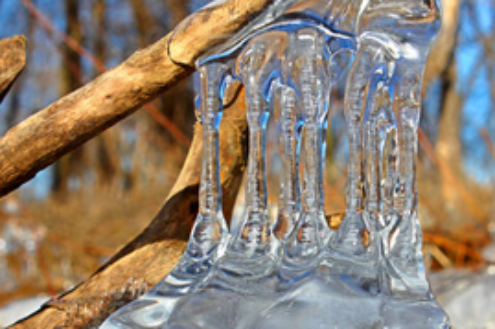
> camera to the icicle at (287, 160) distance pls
890 millimeters.
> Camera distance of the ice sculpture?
844 millimeters.
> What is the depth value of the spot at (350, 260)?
864 millimeters.
